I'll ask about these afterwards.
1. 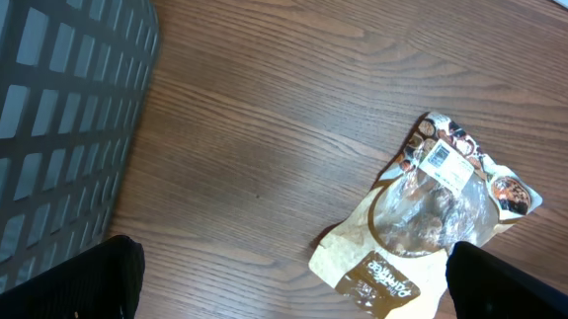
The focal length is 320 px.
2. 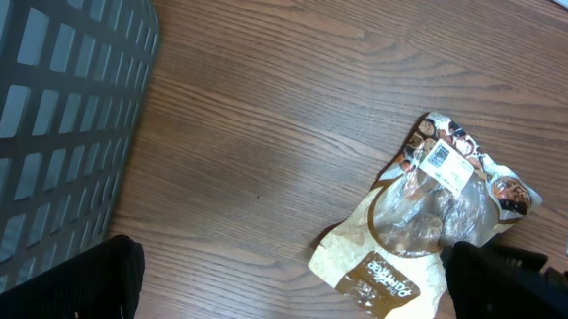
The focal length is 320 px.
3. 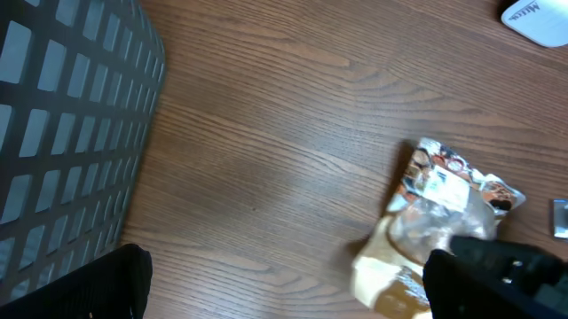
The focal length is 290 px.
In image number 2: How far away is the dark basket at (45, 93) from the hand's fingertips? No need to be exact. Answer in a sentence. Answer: The straight-line distance between the gripper tips and the dark basket at (45, 93) is 0.17 m.
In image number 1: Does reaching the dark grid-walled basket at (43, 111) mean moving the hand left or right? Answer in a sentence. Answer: The lateral correction needed for the dark grid-walled basket at (43, 111) is to the left.
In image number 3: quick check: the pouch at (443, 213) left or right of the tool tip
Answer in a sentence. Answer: Relative to the end effector, the pouch at (443, 213) falls on the right.
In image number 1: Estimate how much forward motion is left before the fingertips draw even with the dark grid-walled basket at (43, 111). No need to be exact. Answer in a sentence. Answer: The approach depth from the fingertips to the dark grid-walled basket at (43, 111) is about 0.10 m.
